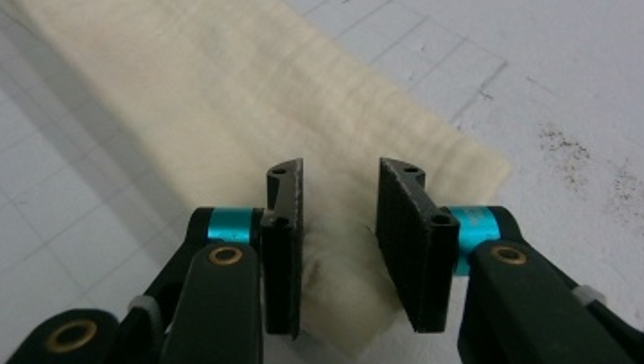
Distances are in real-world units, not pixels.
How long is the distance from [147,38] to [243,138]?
0.068 meters

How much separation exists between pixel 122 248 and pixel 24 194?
0.121 ft

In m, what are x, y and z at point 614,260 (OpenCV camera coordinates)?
(0.086, 0.023, 0.119)

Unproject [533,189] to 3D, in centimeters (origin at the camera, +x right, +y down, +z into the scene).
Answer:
(6.9, 0.2, 13.0)

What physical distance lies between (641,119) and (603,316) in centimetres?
12.6

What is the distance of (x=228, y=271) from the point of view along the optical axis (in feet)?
0.200

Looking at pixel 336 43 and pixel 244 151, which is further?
pixel 336 43

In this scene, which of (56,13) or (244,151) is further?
(56,13)

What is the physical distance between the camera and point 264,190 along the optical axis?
10.5 cm

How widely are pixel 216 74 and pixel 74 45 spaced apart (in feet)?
0.184

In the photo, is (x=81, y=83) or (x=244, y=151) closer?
(x=244, y=151)

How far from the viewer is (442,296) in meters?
0.074

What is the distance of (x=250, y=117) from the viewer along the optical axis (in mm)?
131

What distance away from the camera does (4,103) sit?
128 millimetres

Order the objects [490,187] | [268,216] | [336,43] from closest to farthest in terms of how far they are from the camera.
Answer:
[268,216]
[490,187]
[336,43]

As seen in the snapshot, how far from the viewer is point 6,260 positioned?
0.329ft

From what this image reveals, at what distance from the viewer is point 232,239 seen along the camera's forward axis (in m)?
0.075

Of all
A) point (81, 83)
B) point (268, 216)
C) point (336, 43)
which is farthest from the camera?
point (336, 43)

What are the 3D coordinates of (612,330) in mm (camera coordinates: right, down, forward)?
(44, 23, 61)

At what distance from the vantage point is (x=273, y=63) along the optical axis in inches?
5.64

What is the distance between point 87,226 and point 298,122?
0.233 feet

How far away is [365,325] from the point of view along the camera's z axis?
99 mm

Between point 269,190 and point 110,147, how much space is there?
0.066 metres
